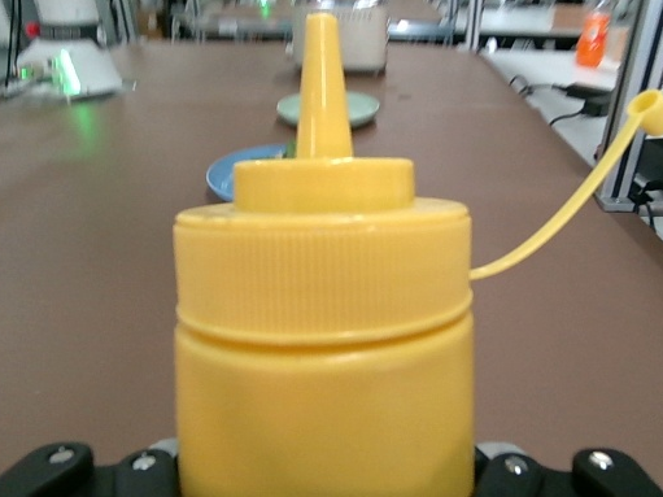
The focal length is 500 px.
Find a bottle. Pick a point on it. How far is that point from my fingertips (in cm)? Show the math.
Where the fingertips would meet: at (350, 412), depth ≈ 16.4 cm
Bottle: at (323, 331), depth ≈ 7.7 cm
Forward = object depth - fingertip depth = 7.7 - 16.4 = -8.7 cm
Right of the fingertips ≈ 0.2 cm
Down from the fingertips ≈ -4.4 cm
Distance = √(forward² + right² + down²) = √((-8.7)² + 0.2² + (-4.4)²) = 9.8 cm
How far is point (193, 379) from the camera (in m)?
0.087
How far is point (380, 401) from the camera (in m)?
0.080
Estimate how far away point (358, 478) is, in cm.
8.2
